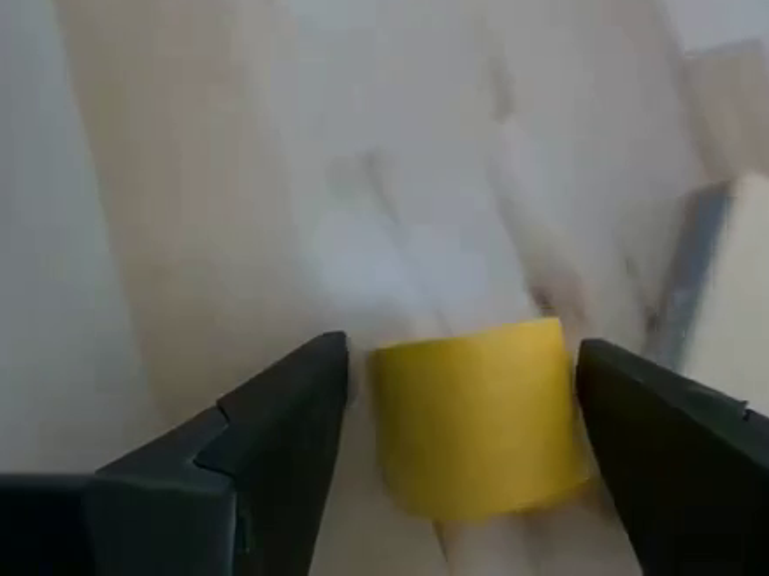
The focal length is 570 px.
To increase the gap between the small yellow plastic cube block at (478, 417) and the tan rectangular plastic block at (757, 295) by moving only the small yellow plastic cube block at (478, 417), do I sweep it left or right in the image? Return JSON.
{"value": "left"}
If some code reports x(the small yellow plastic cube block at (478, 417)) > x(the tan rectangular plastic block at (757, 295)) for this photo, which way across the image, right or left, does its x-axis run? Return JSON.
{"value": "left"}
